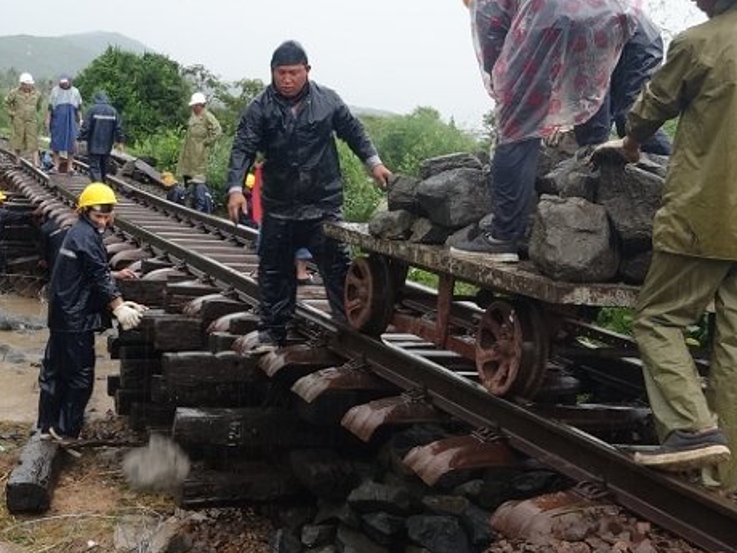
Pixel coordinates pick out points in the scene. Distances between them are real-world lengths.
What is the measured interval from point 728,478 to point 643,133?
1425 mm

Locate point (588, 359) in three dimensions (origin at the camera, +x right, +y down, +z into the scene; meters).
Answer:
(1.26, 0.48, 5.50)

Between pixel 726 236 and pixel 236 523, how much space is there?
3628mm

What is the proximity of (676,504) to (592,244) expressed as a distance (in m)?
1.06

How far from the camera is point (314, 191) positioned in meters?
5.53

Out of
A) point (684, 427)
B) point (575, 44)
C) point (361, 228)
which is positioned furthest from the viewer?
point (361, 228)

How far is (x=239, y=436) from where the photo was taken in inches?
221

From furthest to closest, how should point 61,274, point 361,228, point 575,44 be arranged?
1. point 61,274
2. point 361,228
3. point 575,44

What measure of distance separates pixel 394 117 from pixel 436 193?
29.9m

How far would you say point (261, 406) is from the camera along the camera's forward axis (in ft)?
19.7

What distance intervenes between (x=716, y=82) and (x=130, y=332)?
5067 millimetres

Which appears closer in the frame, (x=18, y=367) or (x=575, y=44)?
(x=575, y=44)

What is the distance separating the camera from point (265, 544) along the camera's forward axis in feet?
18.6

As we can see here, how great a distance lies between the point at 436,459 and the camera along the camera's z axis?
3.98 meters

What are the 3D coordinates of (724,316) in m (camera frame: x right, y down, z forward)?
(1.41, 0.16, 3.84)

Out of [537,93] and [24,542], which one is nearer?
[537,93]

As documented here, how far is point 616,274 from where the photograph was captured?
13.3 feet

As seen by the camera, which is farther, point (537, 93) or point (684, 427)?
point (537, 93)

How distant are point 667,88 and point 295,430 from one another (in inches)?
126

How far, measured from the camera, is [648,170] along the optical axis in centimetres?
433

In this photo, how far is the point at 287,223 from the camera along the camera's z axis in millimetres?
5594

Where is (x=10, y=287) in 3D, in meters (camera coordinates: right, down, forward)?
(-6.40, 0.21, 15.74)

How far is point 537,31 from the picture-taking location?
4380mm
